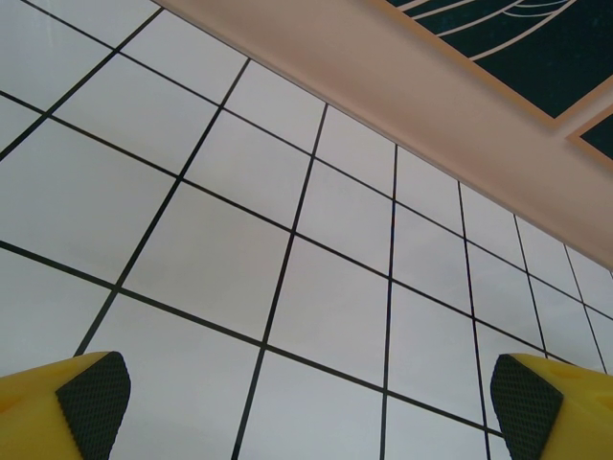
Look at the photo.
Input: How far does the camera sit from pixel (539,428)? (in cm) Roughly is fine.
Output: 8 centimetres
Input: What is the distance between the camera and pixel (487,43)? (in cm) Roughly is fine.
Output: 40 centimetres
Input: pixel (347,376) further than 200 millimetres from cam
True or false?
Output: True
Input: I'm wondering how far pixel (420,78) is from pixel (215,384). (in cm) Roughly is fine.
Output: 39 centimetres
